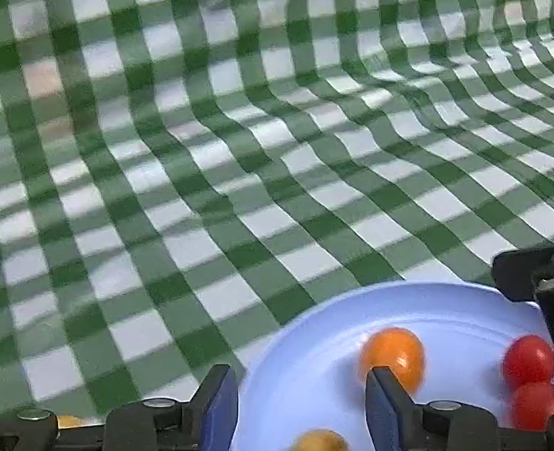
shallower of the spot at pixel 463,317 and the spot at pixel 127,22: The spot at pixel 463,317.
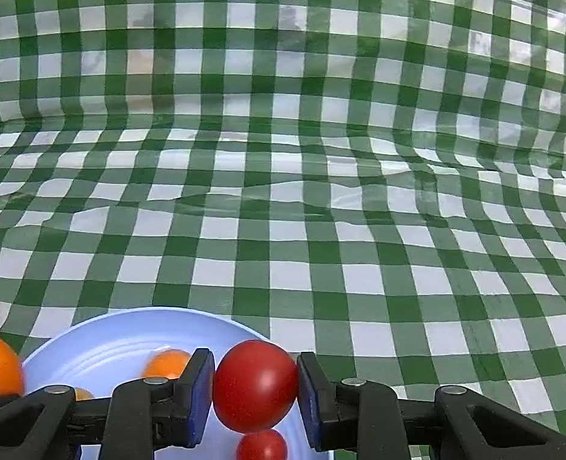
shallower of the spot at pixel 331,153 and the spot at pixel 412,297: The spot at pixel 412,297.
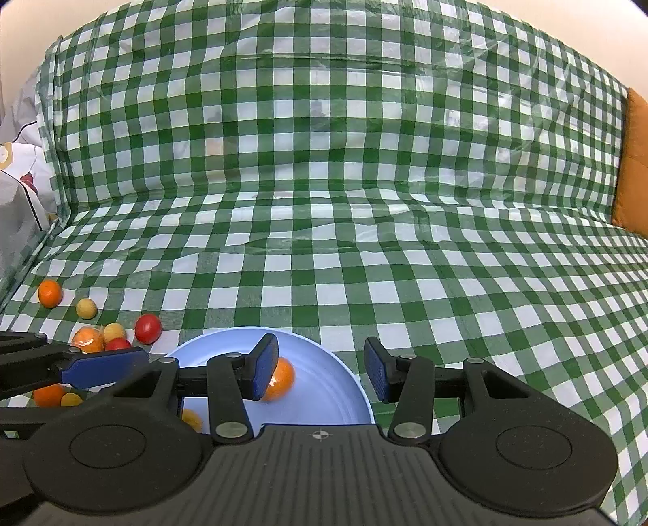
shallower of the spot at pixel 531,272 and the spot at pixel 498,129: The spot at pixel 531,272.
